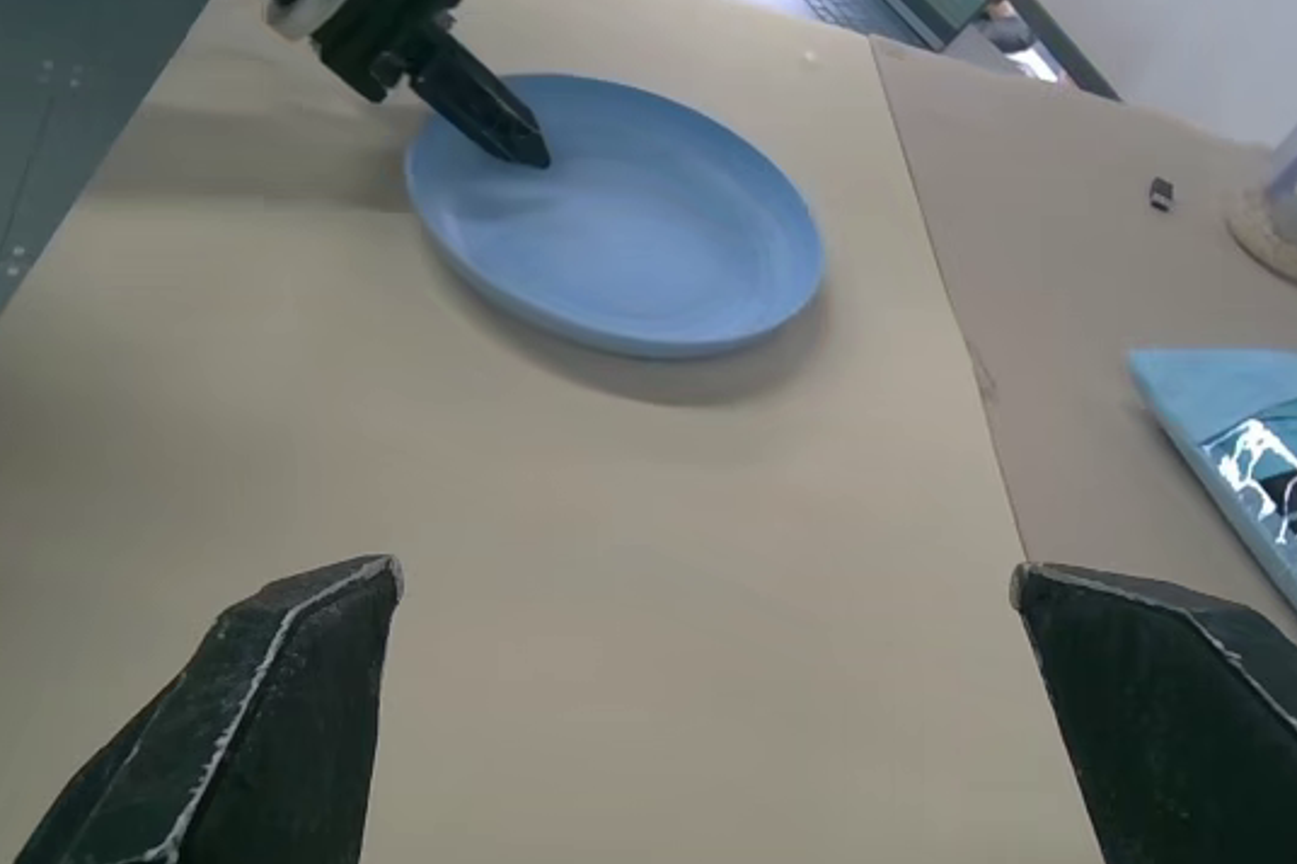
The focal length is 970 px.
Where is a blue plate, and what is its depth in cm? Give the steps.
Position in the image: (625, 209)
Edge pixels: (410, 149), (818, 285)
Apparent size = sqrt((818 - 410)**2 + (285 - 149)**2) = 430 px
Real size ~ 19.0 cm
Depth = focal length * real size / apparent size = 970 * 19.0 / 430 = 42.9 cm
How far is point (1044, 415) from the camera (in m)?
0.461
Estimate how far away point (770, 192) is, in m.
0.475
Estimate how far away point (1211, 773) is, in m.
0.072
